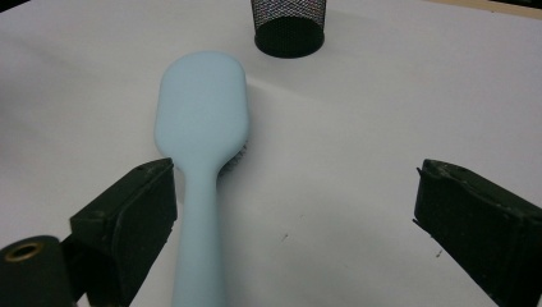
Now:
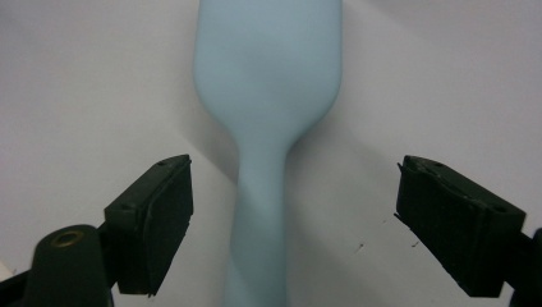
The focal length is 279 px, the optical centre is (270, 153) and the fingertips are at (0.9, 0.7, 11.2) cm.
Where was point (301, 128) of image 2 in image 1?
[225, 155]
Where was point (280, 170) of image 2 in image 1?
[212, 185]
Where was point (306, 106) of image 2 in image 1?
[226, 141]
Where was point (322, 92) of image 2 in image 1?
[237, 130]
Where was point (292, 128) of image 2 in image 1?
[218, 156]
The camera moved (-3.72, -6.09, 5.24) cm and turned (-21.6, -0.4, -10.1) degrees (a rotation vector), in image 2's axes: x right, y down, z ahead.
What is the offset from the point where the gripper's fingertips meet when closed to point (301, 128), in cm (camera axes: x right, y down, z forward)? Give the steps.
Match in image 1: (225, 155)
Lens distortion: small
Corrected for the turn = (225, 155) rotated by (21.6, 0.4, 10.1) degrees = (234, 37)
Parallax in y = 37 - 128 = -91 px
Pixels from centre = 37 - 153 = -116 px
Depth = (focal length * move down - pixels from centre * move ahead) / parallax = (279 * (-6.09) - (-116) * 5.24) / (-91) = (-1699.11 - (-607.84)) / (-91) = -1091.27 / (-91) = 12.0 cm
Right of the camera = (x - centre x) * depth / focal length = (301 - 270) * 12.0 / 279 = 1.3 cm
Down from the camera = (y - centre y) * depth / focal length = (128 - 153) * 12.0 / 279 = -1.1 cm
From the fingertips = (right, down, depth) - fingertips = (1.3, -1.1, 12.0) - (0.9, 0.7, 11.2) = (0.4, -1.8, 0.8) cm
Between the fingers? maybe
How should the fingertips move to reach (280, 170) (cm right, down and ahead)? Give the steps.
Match in image 1: (212, 185)
Lens distortion: small
Corrected for the turn = (212, 185) rotated by (21.6, 0.4, 10.1) degrees = (217, 67)
Parallax in y = 67 - 170 = -103 px
Pixels from centre = 67 - 153 = -86 px
Depth = (focal length * move down - pixels from centre * move ahead) / parallax = (279 * (-6.09) - (-86) * 5.24) / (-103) = (-1699.11 - (-450.64)) / (-103) = -1248.47 / (-103) = 12.1 cm
Right of the camera = (x - centre x) * depth / focal length = (280 - 270) * 12.1 / 279 = 0.4 cm
Down from the camera = (y - centre y) * depth / focal length = (170 - 153) * 12.1 / 279 = 0.7 cm
From the fingertips = (right, down, depth) - fingertips = (0.4, 0.7, 12.1) - (0.9, 0.7, 11.2) = (-0.5, 0.0, 0.9) cm
Between the fingers? maybe
